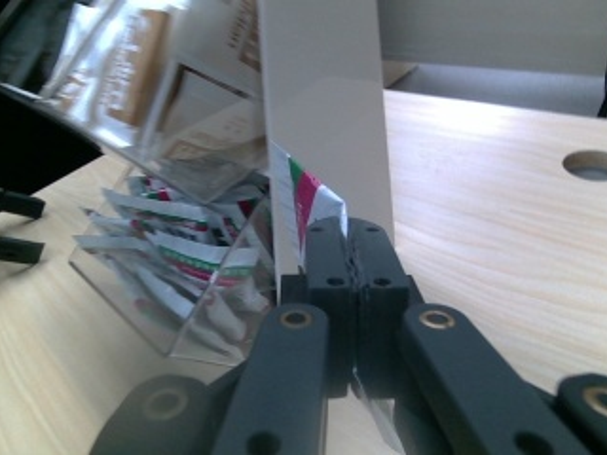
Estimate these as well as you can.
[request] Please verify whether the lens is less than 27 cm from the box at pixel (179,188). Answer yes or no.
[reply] yes
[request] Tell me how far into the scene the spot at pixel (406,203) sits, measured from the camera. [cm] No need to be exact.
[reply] 37
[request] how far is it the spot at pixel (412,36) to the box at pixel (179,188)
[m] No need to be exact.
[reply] 2.44
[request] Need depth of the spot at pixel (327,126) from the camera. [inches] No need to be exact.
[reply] 9
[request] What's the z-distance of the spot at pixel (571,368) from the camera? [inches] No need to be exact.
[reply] 9
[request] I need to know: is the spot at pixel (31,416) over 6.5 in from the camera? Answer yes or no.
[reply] yes
